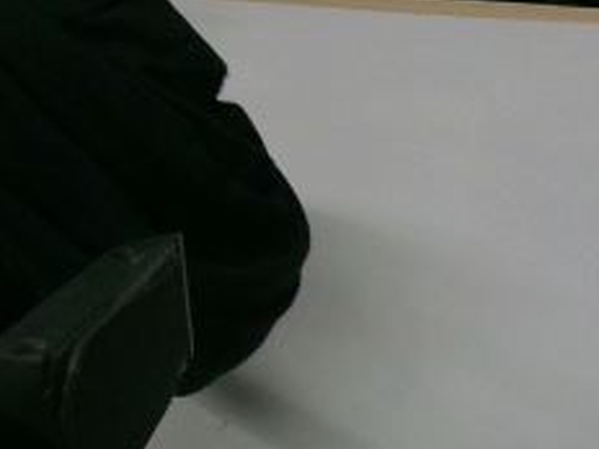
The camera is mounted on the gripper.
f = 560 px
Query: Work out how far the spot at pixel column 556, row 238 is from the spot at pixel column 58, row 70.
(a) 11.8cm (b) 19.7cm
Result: b
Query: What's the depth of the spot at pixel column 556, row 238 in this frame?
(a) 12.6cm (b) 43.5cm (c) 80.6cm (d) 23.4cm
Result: d
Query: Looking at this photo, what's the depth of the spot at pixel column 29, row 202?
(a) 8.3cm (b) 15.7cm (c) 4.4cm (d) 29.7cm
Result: b
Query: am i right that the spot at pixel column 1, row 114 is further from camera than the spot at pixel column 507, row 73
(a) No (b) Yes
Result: a
